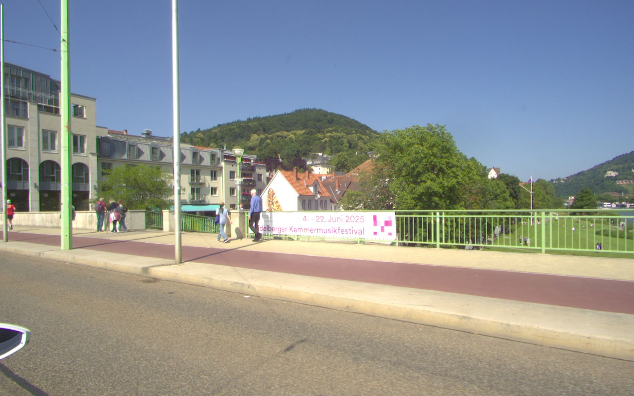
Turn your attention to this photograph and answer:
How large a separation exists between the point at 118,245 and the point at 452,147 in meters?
27.8

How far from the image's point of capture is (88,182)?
4024cm

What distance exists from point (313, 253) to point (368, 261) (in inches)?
71.9

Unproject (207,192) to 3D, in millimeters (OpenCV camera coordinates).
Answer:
(-18078, -1758, 53348)

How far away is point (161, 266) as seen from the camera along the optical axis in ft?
24.7

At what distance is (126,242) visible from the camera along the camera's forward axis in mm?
12246

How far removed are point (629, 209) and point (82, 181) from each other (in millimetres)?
48329

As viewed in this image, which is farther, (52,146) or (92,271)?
(52,146)

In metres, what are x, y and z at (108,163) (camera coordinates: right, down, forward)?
(-27.64, -5.17, 42.93)

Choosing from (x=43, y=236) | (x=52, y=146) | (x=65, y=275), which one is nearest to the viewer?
(x=65, y=275)

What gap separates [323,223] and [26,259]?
9.47 metres

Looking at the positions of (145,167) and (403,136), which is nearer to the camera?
(403,136)

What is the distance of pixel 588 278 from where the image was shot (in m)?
5.55

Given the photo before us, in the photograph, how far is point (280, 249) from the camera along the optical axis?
9.70 metres

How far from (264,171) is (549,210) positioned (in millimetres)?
58243

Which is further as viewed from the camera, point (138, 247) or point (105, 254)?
point (138, 247)

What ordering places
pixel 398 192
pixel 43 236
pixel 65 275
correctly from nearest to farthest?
pixel 65 275
pixel 43 236
pixel 398 192

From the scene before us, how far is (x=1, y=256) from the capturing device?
35.7 feet

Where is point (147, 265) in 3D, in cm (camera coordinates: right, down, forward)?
(-402, 140, 766)

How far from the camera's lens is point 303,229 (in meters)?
11.6

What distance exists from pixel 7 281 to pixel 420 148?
26632mm

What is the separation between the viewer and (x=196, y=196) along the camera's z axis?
171 feet

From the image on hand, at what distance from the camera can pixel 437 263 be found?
7099 millimetres
